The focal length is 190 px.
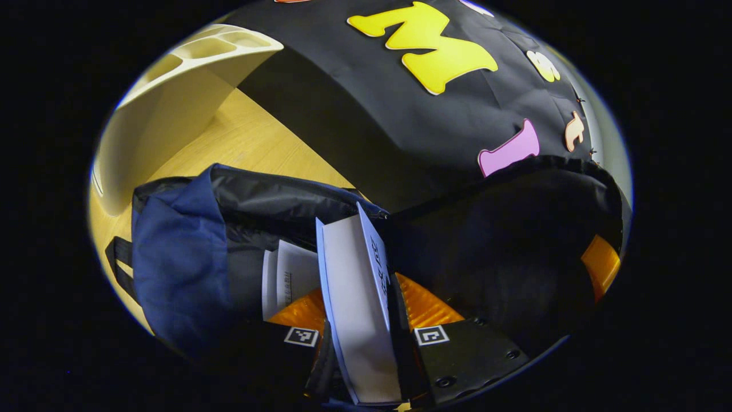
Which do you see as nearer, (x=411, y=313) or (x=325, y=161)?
(x=411, y=313)

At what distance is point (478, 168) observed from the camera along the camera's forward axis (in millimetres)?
447

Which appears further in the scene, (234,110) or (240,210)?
(234,110)

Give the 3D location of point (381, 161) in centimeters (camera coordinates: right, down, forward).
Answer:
(4.4, -14.3, 46.2)

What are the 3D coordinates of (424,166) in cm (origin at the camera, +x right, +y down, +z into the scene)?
(16.1, -13.1, 46.3)

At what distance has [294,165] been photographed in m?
0.346

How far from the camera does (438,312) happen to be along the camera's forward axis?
0.087 m

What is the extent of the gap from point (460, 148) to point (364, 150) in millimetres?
258

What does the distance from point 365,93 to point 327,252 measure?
1.291 ft

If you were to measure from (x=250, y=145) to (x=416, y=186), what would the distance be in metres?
0.442

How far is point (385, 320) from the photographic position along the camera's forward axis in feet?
0.293

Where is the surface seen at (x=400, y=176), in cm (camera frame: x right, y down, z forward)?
(9.8, -10.3, 49.6)

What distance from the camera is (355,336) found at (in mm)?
84

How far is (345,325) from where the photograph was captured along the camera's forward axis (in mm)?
91

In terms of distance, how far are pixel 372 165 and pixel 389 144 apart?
0.081 m

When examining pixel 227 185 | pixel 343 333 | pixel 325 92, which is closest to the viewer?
pixel 343 333

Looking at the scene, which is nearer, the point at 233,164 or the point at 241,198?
the point at 241,198

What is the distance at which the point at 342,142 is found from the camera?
1.398 feet

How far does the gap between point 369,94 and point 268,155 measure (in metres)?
0.268

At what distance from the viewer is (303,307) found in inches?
3.89

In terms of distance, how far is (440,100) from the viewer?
1.159ft

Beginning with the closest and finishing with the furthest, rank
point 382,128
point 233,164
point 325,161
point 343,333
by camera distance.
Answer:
point 343,333
point 233,164
point 382,128
point 325,161

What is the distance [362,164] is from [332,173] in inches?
3.36
